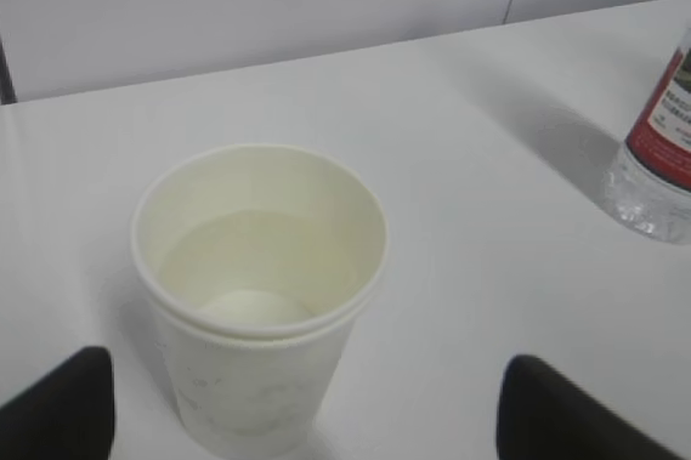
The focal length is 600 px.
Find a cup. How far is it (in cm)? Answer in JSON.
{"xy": [260, 240], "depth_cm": 21.2}
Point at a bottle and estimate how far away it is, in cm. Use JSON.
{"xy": [646, 189], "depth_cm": 29.3}
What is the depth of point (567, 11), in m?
0.54
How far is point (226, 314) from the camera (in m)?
0.24
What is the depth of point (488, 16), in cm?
49.8
